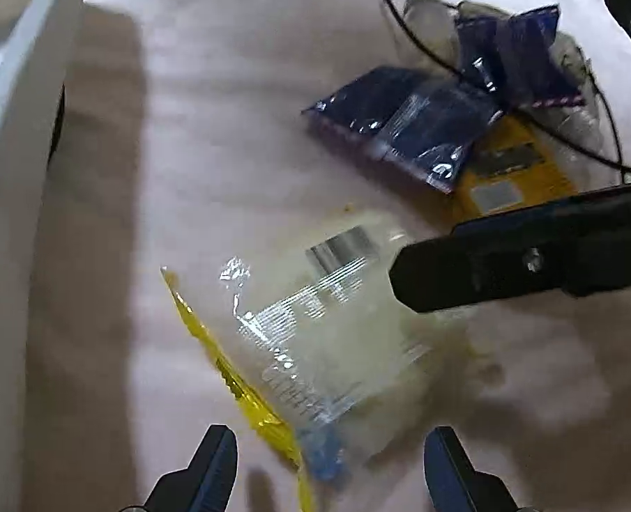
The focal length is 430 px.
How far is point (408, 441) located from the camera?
16.7 centimetres

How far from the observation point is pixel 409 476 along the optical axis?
0.526 feet

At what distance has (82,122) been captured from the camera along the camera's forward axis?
0.203m

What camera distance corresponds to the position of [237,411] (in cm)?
15.7

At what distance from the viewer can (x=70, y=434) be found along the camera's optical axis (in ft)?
0.457

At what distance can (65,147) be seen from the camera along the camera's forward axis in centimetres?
19.5

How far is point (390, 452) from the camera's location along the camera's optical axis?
0.164 m

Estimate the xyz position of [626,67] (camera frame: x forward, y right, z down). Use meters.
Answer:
(0.391, 0.370, -0.247)

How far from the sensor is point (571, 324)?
0.710 feet

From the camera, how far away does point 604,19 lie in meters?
0.457
